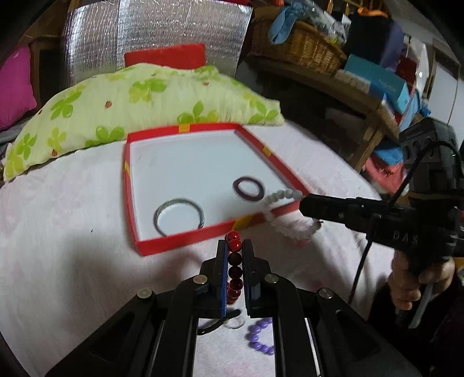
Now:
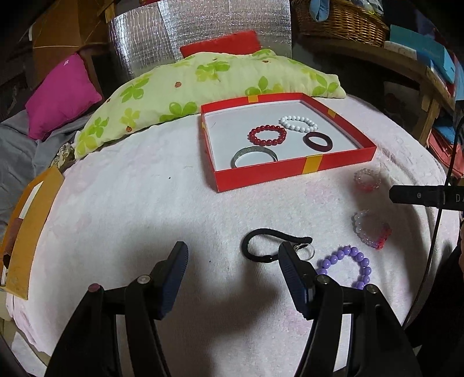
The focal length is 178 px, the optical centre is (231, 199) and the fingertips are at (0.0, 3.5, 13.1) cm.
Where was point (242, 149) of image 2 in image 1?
[166, 202]
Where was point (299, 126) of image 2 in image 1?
[230, 167]
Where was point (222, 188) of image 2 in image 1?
[145, 252]
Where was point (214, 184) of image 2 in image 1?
[136, 247]
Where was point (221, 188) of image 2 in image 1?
[143, 252]
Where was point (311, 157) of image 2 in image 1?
[240, 220]
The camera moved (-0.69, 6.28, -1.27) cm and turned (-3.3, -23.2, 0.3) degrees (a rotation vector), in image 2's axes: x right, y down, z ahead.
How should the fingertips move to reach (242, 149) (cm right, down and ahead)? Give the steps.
Same point in image 1: (166, 202)
Lens distortion: small
With the camera's turn undone = (166, 202) rotated by (3.3, 23.2, -0.3) degrees = (241, 192)
Disparity in y = 192 − 149 = 43 px
Pixels from centre = 192 − 199 = -7 px
Depth = (focal length × move down − pixels from centre × move ahead) / disparity = (178 × 6.28 − (-7) × (-1.27)) / 43 = (1117.84 − 8.89) / 43 = 1108.95 / 43 = 25.8 cm
Right of the camera ≈ 1.6 cm
Down from the camera ≈ -7.4 cm
From the fingertips = (right, down, depth) − fingertips = (1.6, -7.4, 25.8) − (0.0, 3.5, 13.1) = (1.6, -10.9, 12.7) cm
Between the fingers? no
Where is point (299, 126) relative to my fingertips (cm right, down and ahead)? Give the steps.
Same point in image 1: (230, 167)
Lens distortion: too large to triangulate
Depth by eye ≈ 28.4 cm
Right of the camera ≈ 12.1 cm
Down from the camera ≈ -13.0 cm
From the fingertips = (right, down, depth) − fingertips = (12.1, -13.0, 28.4) − (0.0, 3.5, 13.1) = (12.1, -16.5, 15.3) cm
Between the fingers? no
